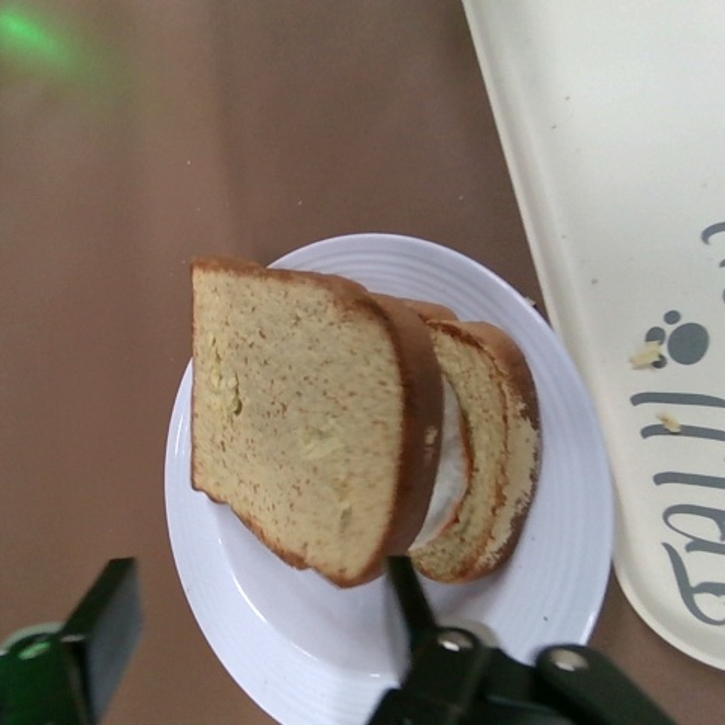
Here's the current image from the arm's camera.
How far is the fingertip position from the bread slice located at (317, 391)? Answer in a sentence.
The bread slice located at (317, 391) sits 6.9 cm from the gripper's fingertips.

In 3D, how far are the fingertips from the plate located at (307, 645)? Answer in a sentence.
The Euclidean distance from the gripper fingertips to the plate located at (307, 645) is 12.3 cm.

